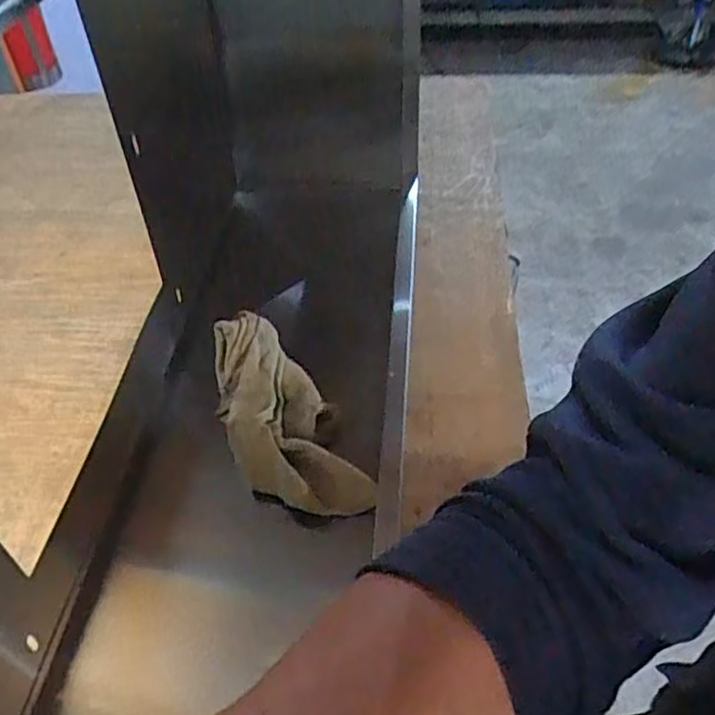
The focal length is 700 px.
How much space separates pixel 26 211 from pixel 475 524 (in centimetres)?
92.0

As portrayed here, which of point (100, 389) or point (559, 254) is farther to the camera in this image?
point (559, 254)

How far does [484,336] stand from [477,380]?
74mm

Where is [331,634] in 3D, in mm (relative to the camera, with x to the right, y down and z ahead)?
(-9, 91, 228)

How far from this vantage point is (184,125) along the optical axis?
85.3cm

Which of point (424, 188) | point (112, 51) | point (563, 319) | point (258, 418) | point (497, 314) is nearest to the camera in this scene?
point (112, 51)

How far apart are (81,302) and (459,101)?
69.4 cm

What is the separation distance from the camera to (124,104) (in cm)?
69.5

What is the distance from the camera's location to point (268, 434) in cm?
63.3

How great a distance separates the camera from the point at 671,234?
2.031 m

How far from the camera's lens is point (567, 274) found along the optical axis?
1958 millimetres

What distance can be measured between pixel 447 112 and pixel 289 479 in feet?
2.444

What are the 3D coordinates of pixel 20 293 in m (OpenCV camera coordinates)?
(-0.410, -0.078, 0.846)

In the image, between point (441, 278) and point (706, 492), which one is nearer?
point (706, 492)

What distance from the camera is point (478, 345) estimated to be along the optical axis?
2.545 ft

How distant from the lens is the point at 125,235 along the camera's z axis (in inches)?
36.10

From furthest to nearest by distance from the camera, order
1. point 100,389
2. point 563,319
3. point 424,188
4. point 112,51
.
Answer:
point 563,319 → point 424,188 → point 100,389 → point 112,51

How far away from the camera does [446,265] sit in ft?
2.790

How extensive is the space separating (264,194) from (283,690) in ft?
3.041

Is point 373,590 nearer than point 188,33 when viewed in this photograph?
Yes

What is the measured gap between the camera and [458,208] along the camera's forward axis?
94.7 cm

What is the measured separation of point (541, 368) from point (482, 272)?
946 millimetres

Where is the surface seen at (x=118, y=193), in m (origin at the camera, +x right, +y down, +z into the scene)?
(-0.342, -0.235, 0.996)
